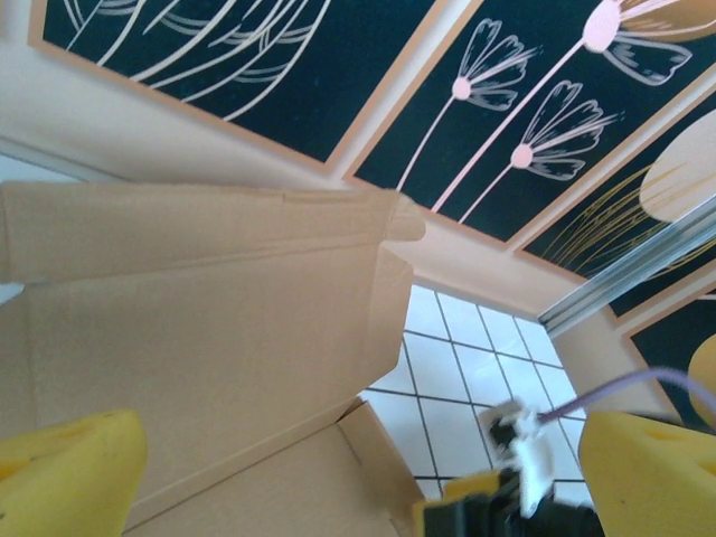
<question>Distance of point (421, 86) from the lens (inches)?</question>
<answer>19.8</answer>
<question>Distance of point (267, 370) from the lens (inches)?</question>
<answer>13.4</answer>
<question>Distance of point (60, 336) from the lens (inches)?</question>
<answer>8.6</answer>
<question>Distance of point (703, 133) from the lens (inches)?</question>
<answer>24.5</answer>
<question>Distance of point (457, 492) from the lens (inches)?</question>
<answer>16.2</answer>
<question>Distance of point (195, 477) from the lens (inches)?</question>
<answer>13.0</answer>
